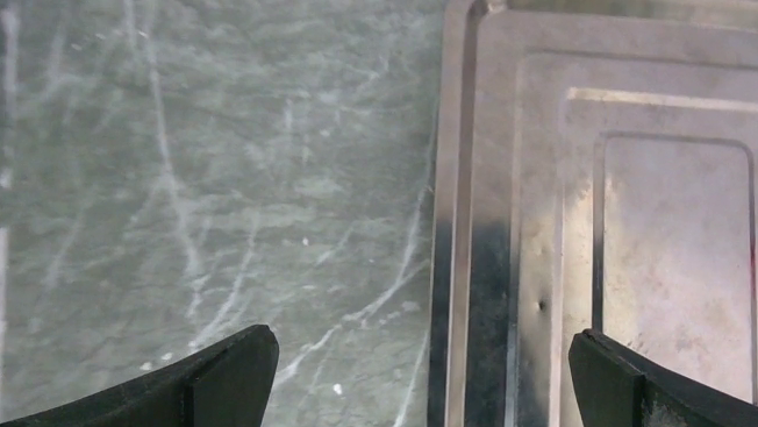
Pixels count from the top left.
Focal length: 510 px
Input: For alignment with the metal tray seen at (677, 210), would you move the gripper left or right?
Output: Right
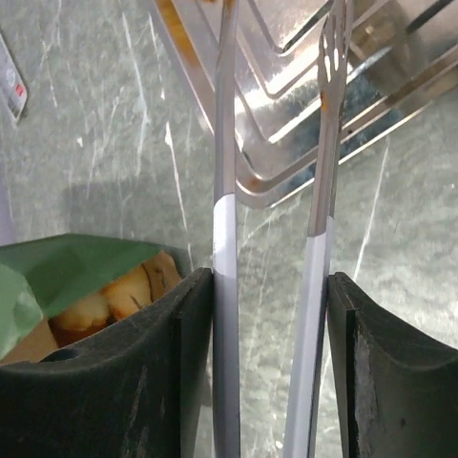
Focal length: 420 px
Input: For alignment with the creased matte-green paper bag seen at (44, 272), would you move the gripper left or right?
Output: Left
